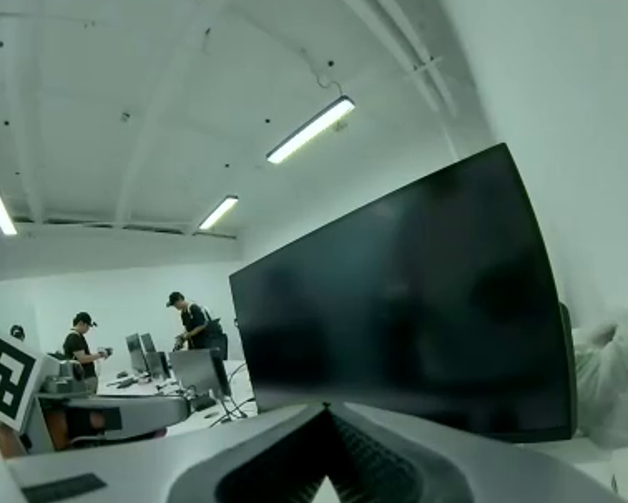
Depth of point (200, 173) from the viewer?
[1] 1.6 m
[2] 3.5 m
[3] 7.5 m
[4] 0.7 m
2

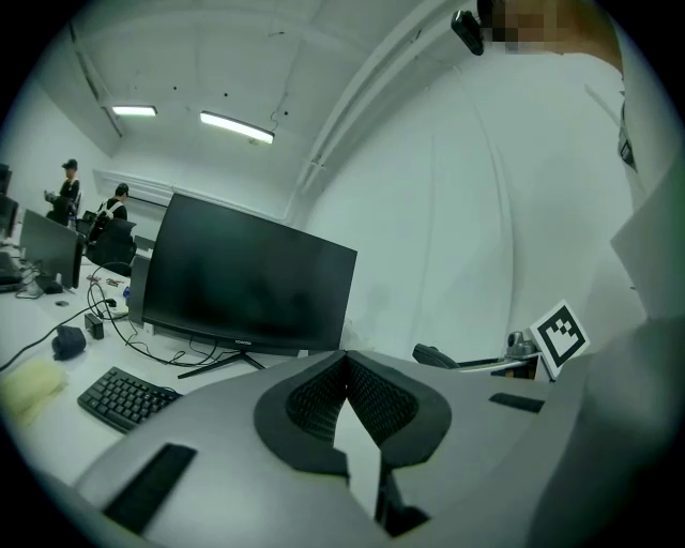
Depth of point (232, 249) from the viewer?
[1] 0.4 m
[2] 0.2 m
1

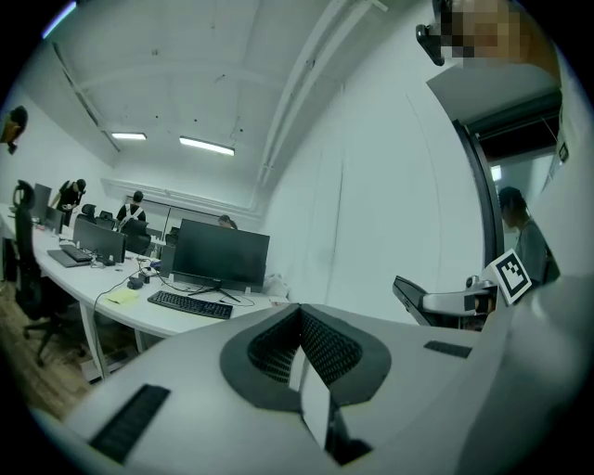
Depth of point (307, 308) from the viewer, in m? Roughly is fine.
0.1 m

